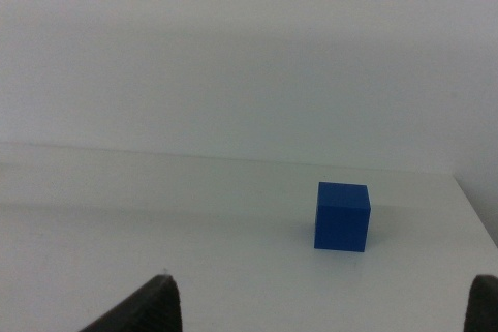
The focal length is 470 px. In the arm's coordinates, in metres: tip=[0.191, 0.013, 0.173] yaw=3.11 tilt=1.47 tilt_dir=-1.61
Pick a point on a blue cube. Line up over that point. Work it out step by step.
Blue cube: pixel (342, 216)
Going straight down, the gripper lands: below the image
Gap right in the image: about 0.047 m
Gap up in the image: about 0.291 m
Image right, in the arm's axes = (cos(yaw), sin(yaw)) = (cos(3.11), sin(3.11)) = (-1.000, 0.032)
Image up, in the arm's axes = (-sin(yaw), cos(yaw)) = (-0.032, -1.000)
Move = gap right * image right + gap up * image up = 0.047 * (-1.000, 0.032) + 0.291 * (-0.032, -1.000) = (-0.056, -0.289) m
Goal = tip + move = (0.191, 0.013) + (-0.056, -0.289) = (0.135, -0.276) m
Length of the move = sqrt((-0.056)^2 + (-0.289)^2) = 0.294 m
Already lined up (within 0.02 m)? 0.294 >= 0.02, so no
